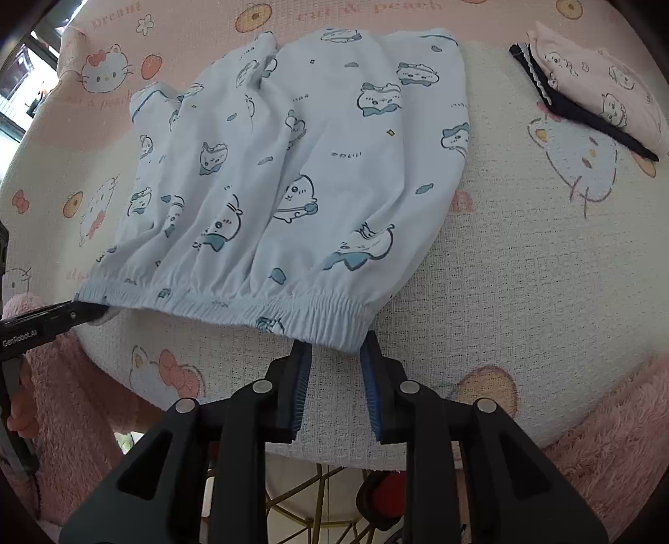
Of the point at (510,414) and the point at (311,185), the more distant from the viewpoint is the point at (311,185).
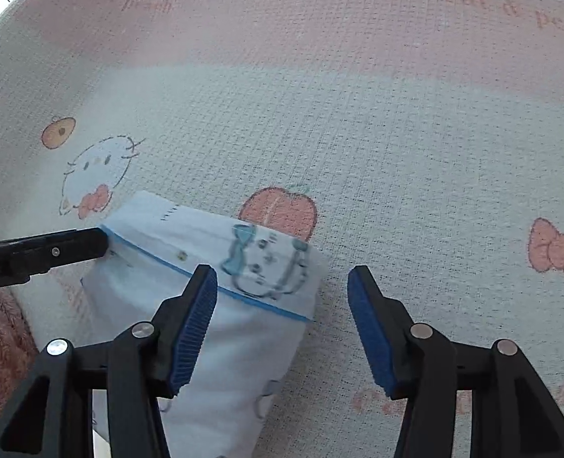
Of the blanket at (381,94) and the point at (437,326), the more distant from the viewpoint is the blanket at (381,94).
